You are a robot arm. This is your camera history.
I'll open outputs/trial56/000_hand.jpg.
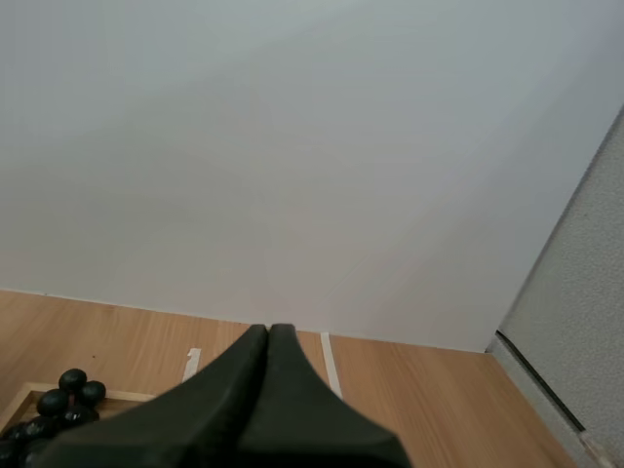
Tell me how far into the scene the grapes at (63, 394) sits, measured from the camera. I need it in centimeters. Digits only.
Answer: 29.4
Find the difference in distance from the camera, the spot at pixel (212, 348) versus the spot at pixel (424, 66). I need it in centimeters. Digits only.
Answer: 6.4
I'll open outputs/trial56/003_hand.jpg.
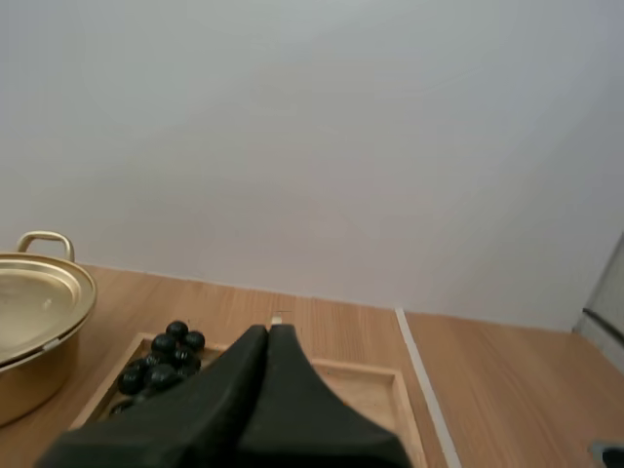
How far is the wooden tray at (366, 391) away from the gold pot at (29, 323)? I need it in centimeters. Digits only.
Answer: 29.0
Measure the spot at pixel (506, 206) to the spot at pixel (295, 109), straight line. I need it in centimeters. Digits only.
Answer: 28.4
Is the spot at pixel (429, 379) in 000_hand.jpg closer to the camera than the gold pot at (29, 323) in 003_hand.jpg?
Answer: No
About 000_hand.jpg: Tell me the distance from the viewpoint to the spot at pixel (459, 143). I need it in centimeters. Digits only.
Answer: 42.2
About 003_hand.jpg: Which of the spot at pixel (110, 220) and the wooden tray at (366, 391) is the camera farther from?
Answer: spot at pixel (110, 220)
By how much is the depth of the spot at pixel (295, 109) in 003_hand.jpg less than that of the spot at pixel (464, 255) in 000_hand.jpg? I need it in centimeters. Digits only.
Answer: 6.7
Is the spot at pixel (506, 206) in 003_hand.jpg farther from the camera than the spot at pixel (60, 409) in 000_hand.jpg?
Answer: Yes
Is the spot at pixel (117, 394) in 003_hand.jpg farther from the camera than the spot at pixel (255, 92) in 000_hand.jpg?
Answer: No
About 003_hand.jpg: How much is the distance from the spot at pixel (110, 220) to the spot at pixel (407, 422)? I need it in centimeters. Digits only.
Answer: 41.9
